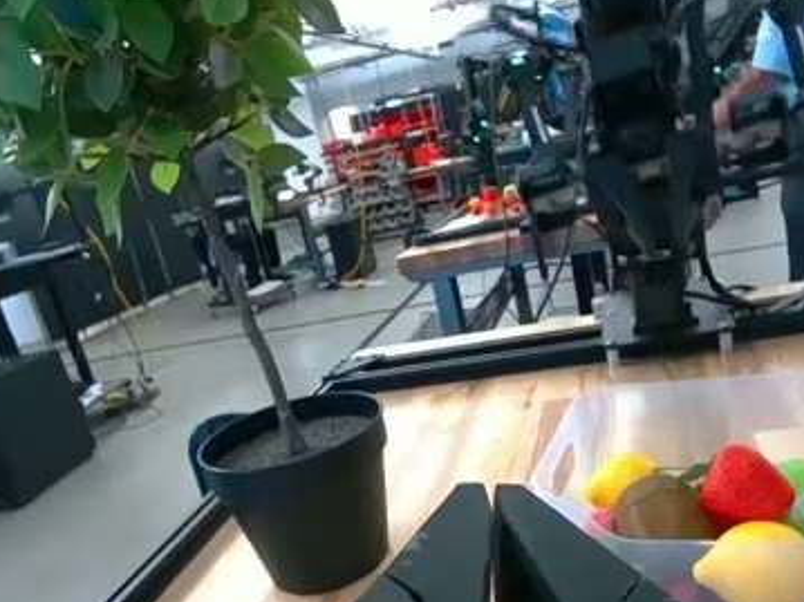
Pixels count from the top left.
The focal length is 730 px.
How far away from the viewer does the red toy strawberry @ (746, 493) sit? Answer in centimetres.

35.1 centimetres

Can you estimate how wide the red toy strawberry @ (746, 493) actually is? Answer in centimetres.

4.0 centimetres

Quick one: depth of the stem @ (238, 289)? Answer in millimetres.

431 millimetres

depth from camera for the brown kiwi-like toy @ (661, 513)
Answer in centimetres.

36.1 centimetres

